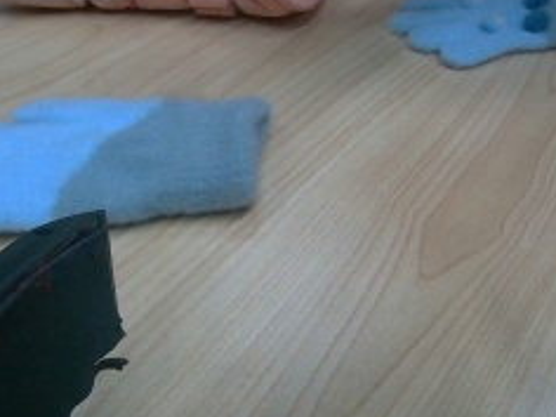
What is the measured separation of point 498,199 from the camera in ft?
0.574

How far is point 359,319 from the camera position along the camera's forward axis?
0.143 meters

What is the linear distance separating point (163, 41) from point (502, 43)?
17.1 centimetres

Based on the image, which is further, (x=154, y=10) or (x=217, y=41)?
(x=154, y=10)

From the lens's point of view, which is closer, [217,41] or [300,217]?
[300,217]

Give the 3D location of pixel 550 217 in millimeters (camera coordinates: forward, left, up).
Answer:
(167, -92, -3)

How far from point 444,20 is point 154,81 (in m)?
0.149

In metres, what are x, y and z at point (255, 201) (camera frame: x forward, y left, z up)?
(0.180, 0.008, 0.002)

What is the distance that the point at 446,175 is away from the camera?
18.5cm

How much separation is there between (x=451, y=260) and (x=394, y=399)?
0.166 ft

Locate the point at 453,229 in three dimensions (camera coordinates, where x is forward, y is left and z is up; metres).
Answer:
(0.166, -0.058, -0.007)

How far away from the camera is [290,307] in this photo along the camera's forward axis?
14.7 centimetres

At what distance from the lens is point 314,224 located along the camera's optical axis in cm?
17.0

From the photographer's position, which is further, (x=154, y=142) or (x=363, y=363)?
(x=154, y=142)

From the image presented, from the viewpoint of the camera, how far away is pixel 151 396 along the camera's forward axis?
0.426ft

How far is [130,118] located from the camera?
20.2 cm

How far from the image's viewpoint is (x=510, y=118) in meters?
0.208

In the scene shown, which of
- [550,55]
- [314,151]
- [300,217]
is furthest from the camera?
[550,55]

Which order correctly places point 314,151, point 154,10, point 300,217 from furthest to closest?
point 154,10, point 314,151, point 300,217

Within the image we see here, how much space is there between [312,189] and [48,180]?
0.296 feet

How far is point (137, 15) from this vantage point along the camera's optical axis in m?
0.296

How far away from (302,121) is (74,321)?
150 mm

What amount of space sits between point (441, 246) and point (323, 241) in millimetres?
38
